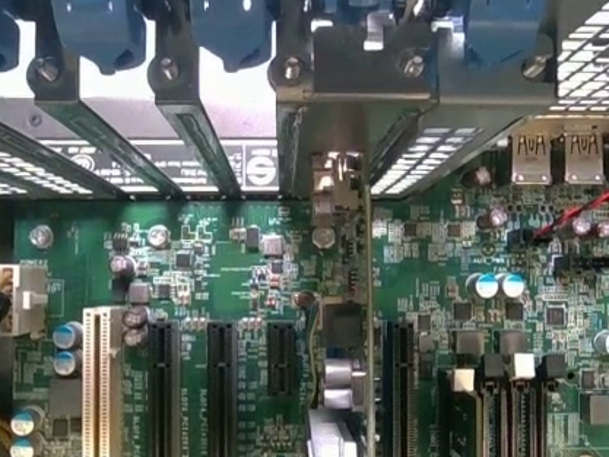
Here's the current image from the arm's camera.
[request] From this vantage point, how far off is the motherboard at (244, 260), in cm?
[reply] 20.5 cm
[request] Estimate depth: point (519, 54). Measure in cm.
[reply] 9.3 cm
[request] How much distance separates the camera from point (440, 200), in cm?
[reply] 20.9 cm
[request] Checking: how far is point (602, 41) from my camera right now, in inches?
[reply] 5.0 in
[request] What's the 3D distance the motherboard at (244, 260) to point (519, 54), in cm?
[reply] 13.1 cm
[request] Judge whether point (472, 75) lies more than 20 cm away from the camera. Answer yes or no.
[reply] No
